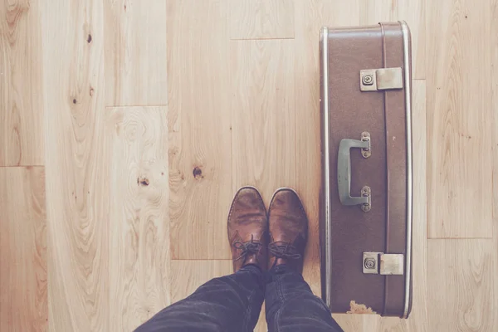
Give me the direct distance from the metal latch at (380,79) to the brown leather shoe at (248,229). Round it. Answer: 0.49 m
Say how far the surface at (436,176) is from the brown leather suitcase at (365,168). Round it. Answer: 0.29 m
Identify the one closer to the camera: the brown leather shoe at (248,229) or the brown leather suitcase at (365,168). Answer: the brown leather suitcase
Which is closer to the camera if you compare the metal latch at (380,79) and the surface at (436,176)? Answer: the metal latch at (380,79)
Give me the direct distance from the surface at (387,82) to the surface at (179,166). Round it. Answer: 0.54 m
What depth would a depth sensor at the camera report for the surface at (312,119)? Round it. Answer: 1.05 m
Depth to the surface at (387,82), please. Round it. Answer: 0.84 m
